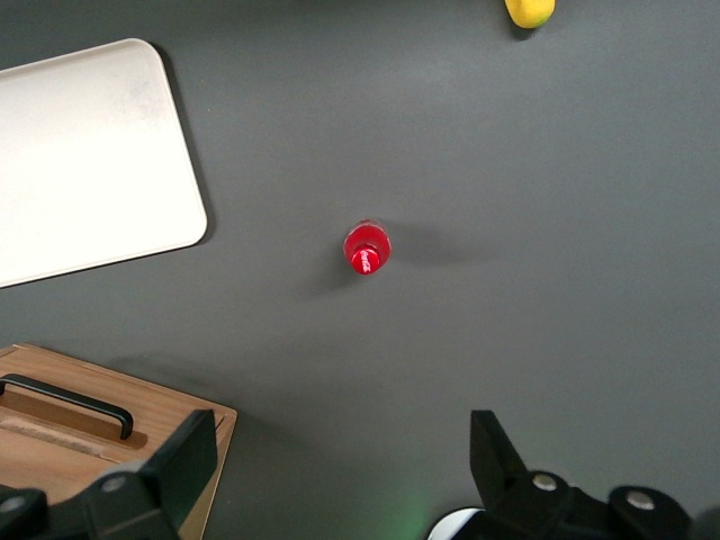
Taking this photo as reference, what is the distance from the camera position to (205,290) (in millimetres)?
618

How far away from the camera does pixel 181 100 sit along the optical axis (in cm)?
56.8

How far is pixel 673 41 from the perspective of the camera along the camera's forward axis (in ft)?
1.793

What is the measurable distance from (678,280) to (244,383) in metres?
0.644

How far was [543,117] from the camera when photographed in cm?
56.6

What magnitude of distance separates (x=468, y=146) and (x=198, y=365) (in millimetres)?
495

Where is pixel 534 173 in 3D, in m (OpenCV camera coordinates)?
(0.228, -0.130, 0.581)

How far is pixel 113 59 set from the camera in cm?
55.9

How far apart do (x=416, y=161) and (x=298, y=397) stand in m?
0.383

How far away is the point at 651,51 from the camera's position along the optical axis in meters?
0.549

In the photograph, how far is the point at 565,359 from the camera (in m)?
0.632

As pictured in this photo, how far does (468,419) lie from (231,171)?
0.497 meters

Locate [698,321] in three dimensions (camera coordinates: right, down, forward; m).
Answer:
(0.480, 0.073, 0.619)

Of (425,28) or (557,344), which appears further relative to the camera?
(557,344)

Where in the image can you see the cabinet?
[169,422]

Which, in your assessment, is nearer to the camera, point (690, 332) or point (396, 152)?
point (396, 152)

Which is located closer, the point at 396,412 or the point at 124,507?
the point at 124,507

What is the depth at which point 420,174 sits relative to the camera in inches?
22.95
